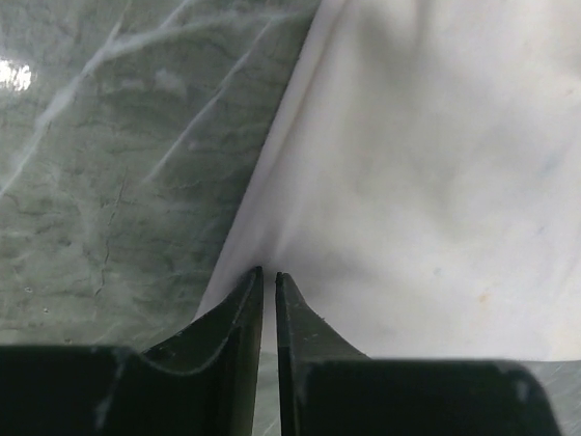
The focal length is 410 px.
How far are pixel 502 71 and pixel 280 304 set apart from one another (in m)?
0.11

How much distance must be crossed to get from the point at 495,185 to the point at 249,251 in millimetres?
104

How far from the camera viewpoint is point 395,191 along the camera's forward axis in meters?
0.15

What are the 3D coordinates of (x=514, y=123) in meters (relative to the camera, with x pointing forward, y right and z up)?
(0.153, 0.083, 0.035)

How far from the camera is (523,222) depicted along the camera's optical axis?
18.5 cm

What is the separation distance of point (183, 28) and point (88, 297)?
92 mm

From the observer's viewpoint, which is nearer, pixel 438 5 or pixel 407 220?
pixel 438 5

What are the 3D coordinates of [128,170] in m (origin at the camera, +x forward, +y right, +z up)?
(0.119, -0.048, 0.014)

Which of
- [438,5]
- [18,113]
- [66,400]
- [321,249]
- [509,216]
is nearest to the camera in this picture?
[66,400]

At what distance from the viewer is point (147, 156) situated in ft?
0.39

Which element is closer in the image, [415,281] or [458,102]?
[458,102]

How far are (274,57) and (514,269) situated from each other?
0.16m

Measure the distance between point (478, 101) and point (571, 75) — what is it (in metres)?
0.04

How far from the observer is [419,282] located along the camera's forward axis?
183mm

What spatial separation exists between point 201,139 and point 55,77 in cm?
4.0

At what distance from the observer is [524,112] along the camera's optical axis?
0.15 meters

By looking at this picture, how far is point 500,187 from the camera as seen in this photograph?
0.17 metres

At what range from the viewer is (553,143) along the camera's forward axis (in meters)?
0.16

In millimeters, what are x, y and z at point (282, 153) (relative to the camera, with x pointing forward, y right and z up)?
(133, -3, 21)

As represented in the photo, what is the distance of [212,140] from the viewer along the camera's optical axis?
12.3 centimetres

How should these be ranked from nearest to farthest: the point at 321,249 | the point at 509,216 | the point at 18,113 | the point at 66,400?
the point at 66,400 < the point at 18,113 < the point at 321,249 < the point at 509,216

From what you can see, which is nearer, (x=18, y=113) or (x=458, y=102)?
(x=18, y=113)

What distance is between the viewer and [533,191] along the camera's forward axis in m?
0.18
